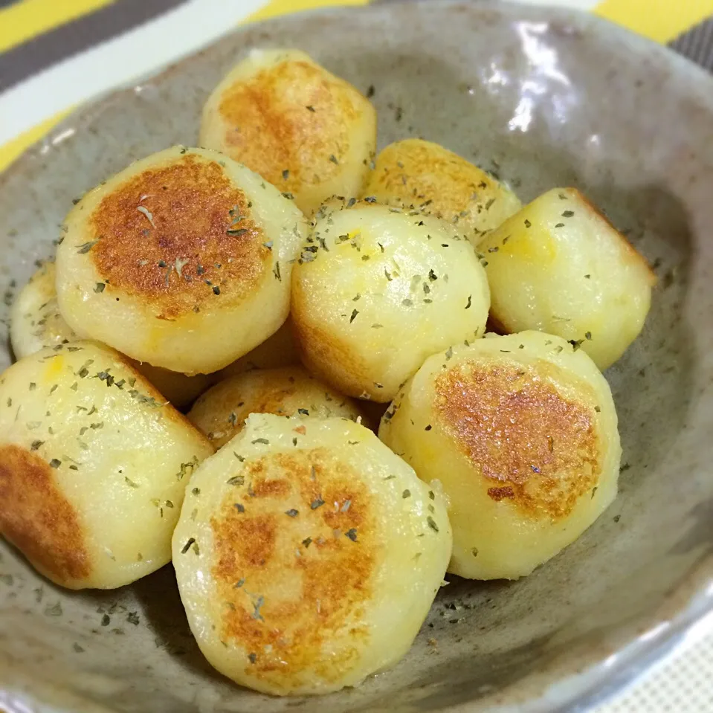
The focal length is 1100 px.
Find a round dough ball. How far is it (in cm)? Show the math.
Location: (307, 555)
Endpoints: (265, 691), (349, 423)
Size in pixels = sqrt((349 - 265)^2 + (691 - 423)^2) = 281 px
Physical size ≈ 3.8 cm
Depth = focal length * physical size / size in pixels = 1100 * 3.8 / 281 = 14.9 cm
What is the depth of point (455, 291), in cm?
16.5
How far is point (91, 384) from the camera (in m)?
0.161
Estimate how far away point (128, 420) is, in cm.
16.1
